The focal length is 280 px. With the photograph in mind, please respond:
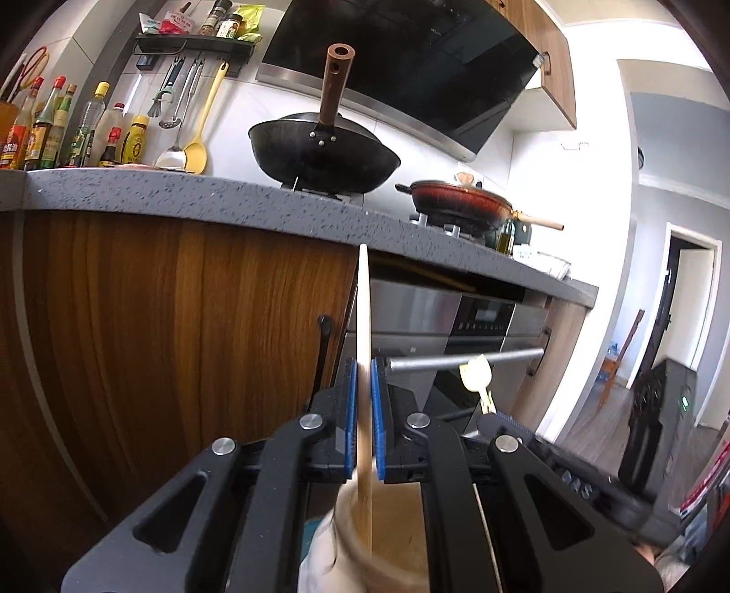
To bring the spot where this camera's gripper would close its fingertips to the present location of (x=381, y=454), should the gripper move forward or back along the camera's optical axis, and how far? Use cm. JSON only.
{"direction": "back", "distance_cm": 5.9}

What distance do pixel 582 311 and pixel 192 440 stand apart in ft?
4.023

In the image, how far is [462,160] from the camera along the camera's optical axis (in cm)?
104.3

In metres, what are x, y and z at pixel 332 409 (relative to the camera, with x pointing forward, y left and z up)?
(0.090, 0.010, -0.037)

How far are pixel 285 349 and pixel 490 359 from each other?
0.376 metres

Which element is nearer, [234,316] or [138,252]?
[138,252]

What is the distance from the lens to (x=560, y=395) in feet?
3.029

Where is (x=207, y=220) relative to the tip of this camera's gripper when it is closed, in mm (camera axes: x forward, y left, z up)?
(105, 149, 112)

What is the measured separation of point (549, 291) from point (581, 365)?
594 millimetres

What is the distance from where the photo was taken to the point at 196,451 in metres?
0.323

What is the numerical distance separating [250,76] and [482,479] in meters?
1.010

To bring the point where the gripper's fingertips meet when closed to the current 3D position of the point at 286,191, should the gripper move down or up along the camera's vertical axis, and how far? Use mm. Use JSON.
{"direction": "up", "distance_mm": 143}

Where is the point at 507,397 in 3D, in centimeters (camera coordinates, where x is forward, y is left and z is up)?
(67.9, -40.9, -27.5)

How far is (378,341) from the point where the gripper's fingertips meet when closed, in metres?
0.279

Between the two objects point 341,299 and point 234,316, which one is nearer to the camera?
point 234,316

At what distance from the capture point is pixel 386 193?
3.168 ft

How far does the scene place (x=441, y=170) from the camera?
3.401 feet

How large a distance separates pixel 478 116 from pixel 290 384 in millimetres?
1117

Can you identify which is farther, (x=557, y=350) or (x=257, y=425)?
(x=557, y=350)

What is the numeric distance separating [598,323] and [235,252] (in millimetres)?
1205

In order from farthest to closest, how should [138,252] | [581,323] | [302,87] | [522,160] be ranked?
[522,160]
[581,323]
[302,87]
[138,252]

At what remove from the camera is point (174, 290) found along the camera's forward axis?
0.261m

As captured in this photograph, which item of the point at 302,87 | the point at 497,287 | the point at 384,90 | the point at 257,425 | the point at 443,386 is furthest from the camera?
the point at 384,90

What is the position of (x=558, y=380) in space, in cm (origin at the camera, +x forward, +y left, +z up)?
(91.2, -81.1, -33.3)

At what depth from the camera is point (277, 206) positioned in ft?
0.864

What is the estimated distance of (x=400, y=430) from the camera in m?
0.081

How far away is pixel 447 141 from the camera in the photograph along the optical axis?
0.942 m
